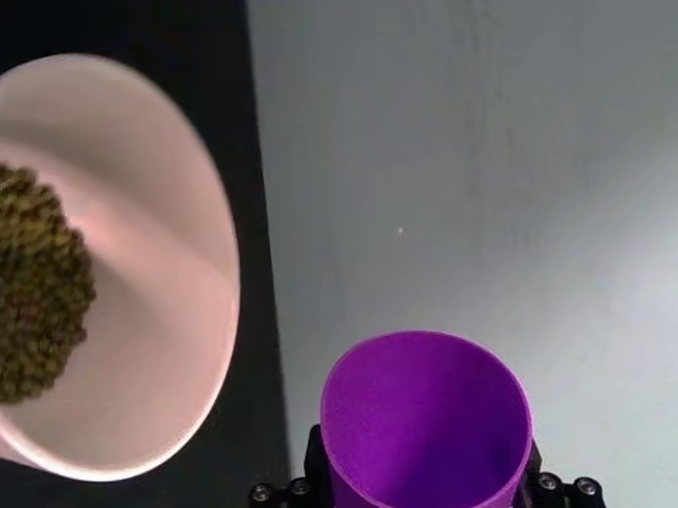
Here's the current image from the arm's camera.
In this image, is point column 519, row 222 over 32 cm away from the camera? -> Yes
When you look at this photo, can you tell me which of the two, point column 65, row 376 or point column 377, row 402, is positioned farther away from the camera that took it? -> point column 65, row 376
Which is closer to where the photo was taken from, the cup located at column 427, row 442 or point column 160, row 258? -> cup located at column 427, row 442
Estimate the camera's range to point column 50, row 400. In cm, please. Leave out the unit. -> 22.2
Give the depth of point column 452, row 370 relative to the camera. In cm, please. Leave out the unit. -> 15.7
Quick one: depth of point column 233, row 405 in cm? Leave out the unit. -> 38.3
